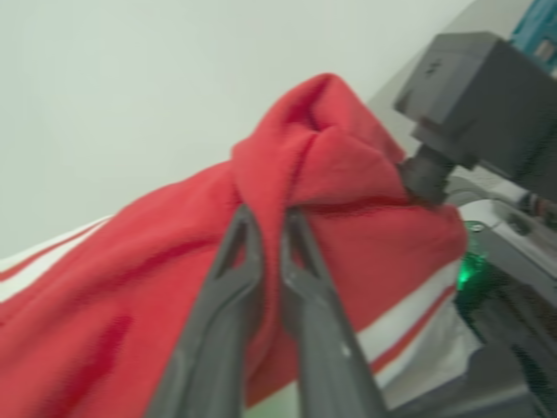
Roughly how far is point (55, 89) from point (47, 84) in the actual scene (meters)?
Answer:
0.012 m
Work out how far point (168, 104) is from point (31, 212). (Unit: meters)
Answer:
0.264 m
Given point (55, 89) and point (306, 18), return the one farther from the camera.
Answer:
point (306, 18)
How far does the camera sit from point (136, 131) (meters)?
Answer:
0.619 m
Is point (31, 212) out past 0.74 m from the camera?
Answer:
no
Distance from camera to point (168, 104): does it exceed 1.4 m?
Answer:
no
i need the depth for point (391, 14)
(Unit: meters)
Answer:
0.982 m
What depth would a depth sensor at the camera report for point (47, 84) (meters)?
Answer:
0.535 m
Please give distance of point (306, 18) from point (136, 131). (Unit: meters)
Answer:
0.427 m
